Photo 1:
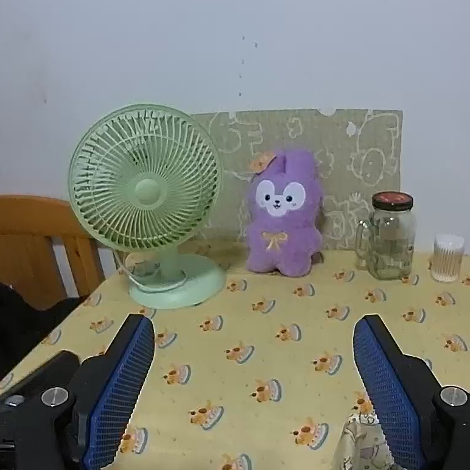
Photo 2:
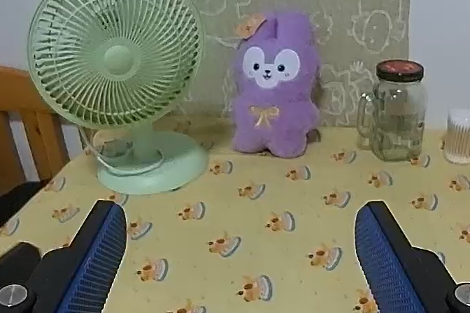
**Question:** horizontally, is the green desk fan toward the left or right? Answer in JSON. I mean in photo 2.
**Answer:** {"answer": "left"}

